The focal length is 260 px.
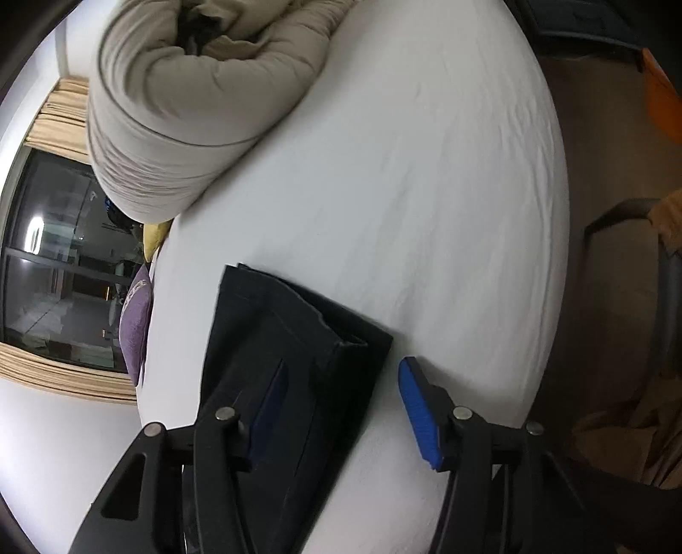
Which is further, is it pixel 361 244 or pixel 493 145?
pixel 361 244

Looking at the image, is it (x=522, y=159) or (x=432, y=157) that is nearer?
(x=522, y=159)

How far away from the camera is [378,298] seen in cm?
13.3

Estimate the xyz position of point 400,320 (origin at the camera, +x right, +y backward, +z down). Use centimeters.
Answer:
(2.9, -12.3, 1.3)

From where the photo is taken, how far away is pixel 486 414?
85mm

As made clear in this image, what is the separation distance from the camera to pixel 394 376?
118mm

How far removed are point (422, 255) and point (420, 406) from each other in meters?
0.069

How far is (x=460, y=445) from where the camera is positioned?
0.203 feet

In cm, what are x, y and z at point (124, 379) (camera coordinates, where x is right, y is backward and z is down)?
(-211.7, -182.0, 83.9)

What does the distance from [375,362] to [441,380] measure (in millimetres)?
33

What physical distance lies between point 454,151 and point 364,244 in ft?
0.246

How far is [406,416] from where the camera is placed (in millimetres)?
108

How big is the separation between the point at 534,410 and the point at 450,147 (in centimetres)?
13.4

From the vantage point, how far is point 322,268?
16.7 cm

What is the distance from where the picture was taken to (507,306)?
3.51 inches

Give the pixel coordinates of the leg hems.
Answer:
[298,323]

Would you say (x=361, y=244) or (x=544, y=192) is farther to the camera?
(x=361, y=244)

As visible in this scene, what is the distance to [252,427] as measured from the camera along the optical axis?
71 mm
